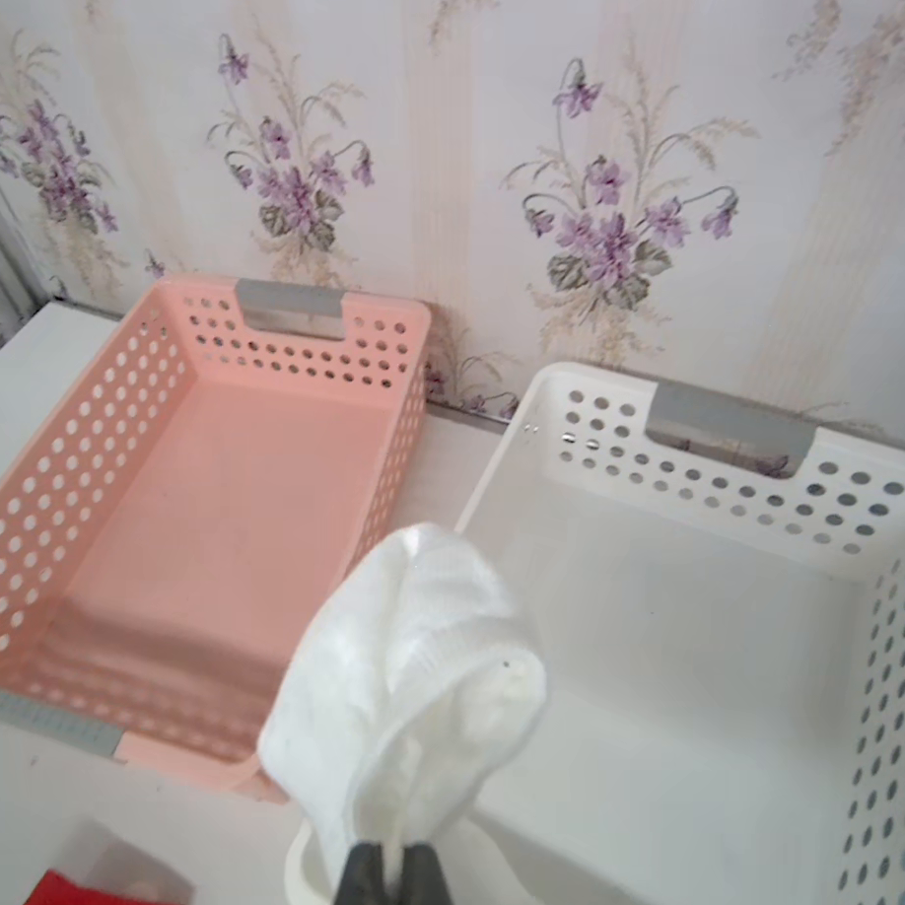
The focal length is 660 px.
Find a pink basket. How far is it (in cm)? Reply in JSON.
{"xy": [117, 601], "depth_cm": 42.3}
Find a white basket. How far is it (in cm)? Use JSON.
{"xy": [716, 811], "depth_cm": 31.8}
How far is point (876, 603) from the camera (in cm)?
35.1
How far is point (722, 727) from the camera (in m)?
0.34
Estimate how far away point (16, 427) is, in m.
0.53
